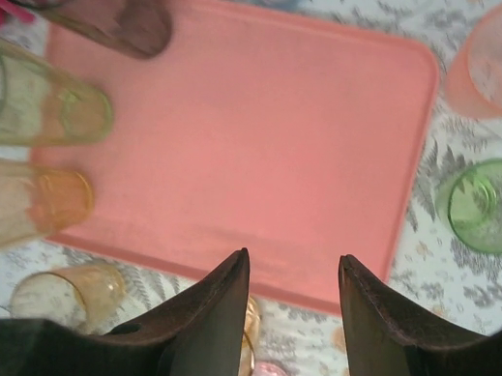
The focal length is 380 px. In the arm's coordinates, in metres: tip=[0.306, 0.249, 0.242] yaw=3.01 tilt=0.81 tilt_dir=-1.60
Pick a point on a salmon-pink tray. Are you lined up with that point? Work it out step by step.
Salmon-pink tray: at (269, 136)
Spot straight below the gripper: (323, 217)
Gap right in the picture ~ -0.053 m
Gap up in the picture ~ 0.079 m
Picture right, in the arm's axes = (cos(yaw), sin(yaw)) = (cos(3.01), sin(3.01)) = (-0.991, 0.131)
Picture up, in the arm's axes = (-sin(yaw), cos(yaw)) = (-0.131, -0.991)
Move = gap right * picture right + gap up * picture up = -0.053 * (-0.991, 0.131) + 0.079 * (-0.131, -0.991) = (0.042, -0.085) m
Goal = tip + move = (0.306, 0.249) + (0.042, -0.085) = (0.348, 0.164) m
Length of the move = sqrt(0.042**2 + (-0.085)**2) = 0.095 m
Lined up (within 0.02 m)? 0.095 >= 0.02, so no
